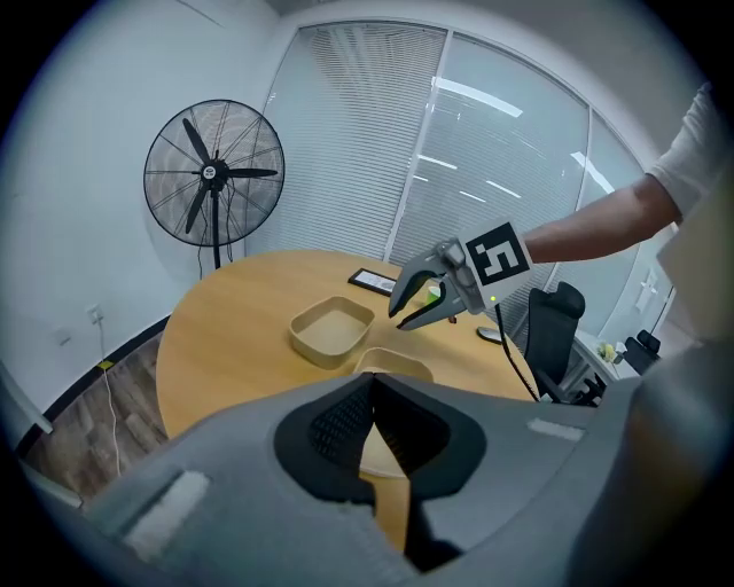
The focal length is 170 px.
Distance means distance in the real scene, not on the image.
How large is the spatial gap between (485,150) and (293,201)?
46.04 inches

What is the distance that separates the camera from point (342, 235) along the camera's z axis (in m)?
1.017

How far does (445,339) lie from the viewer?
1.390 ft

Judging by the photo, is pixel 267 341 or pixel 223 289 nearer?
pixel 267 341

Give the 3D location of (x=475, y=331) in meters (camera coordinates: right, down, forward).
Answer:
(0.343, 0.138, 0.500)

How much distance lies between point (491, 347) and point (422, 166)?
909mm

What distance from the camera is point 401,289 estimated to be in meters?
0.252

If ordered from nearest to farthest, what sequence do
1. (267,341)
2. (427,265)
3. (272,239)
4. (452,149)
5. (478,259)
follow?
1. (478,259)
2. (427,265)
3. (267,341)
4. (452,149)
5. (272,239)

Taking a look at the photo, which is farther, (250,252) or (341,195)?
(250,252)

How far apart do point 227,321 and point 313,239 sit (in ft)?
2.860

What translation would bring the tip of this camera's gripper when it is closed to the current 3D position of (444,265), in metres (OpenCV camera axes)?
(0.093, -0.085, 0.110)

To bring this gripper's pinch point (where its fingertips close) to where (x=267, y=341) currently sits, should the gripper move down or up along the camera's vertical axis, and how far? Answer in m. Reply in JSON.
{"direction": "down", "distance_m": 0.039}

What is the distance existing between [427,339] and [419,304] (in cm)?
17.5

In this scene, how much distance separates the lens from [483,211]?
812 millimetres

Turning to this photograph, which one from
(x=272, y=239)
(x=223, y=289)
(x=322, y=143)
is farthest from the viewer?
(x=272, y=239)

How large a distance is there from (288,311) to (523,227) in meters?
1.230

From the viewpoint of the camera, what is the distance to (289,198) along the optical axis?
3.223 feet

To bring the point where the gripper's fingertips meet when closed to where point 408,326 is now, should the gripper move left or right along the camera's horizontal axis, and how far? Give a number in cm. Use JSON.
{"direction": "right", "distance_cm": 5.1}

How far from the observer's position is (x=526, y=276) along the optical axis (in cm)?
13.8

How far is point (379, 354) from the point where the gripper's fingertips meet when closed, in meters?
0.158

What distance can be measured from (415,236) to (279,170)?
33.19 inches

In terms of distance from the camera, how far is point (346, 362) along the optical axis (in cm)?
28.7

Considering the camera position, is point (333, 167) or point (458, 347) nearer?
point (458, 347)

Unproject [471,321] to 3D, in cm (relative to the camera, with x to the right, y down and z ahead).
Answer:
(36.5, 11.5, 55.7)

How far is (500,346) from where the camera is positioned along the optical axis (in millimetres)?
453

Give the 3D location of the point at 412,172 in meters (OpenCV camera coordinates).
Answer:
(0.231, -0.625, 0.811)

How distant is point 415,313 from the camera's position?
0.251m
